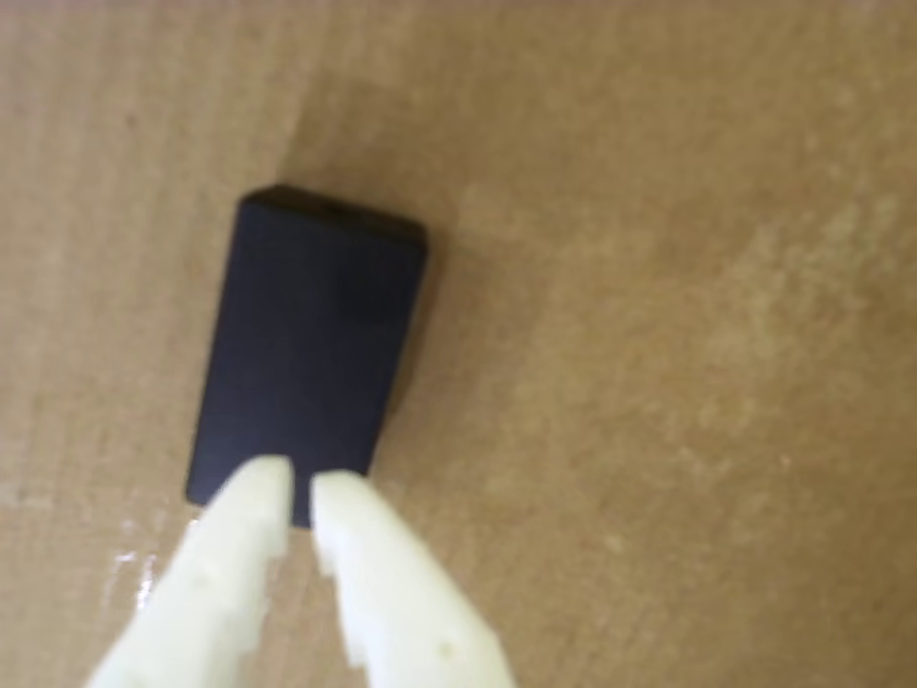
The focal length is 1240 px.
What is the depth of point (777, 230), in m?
0.14
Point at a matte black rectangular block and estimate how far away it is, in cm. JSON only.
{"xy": [323, 273], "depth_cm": 12.0}
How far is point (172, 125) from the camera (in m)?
0.13
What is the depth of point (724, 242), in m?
0.14
